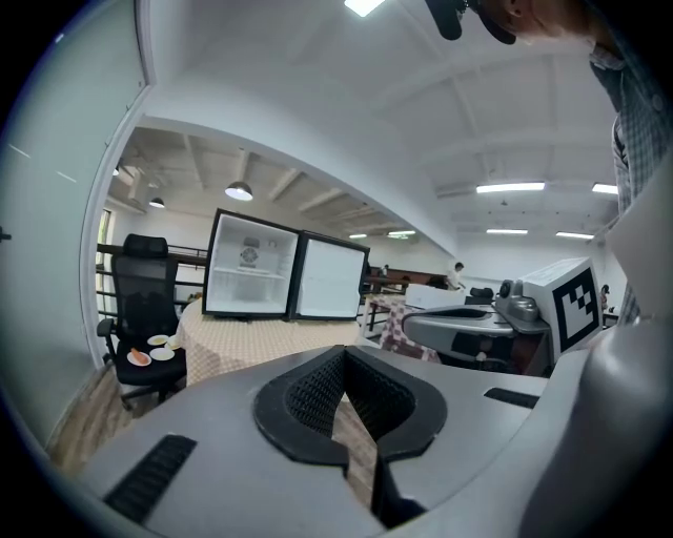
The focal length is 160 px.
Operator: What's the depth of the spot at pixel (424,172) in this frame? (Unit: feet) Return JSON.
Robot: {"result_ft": 9.7}
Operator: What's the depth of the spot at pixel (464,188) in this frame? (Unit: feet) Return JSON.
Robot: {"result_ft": 9.6}
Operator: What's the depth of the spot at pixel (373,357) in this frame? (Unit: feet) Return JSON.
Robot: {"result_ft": 0.3}
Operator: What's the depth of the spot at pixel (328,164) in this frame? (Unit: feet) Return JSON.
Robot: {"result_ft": 5.5}
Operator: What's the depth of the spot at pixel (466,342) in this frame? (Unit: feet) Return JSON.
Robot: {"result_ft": 0.3}
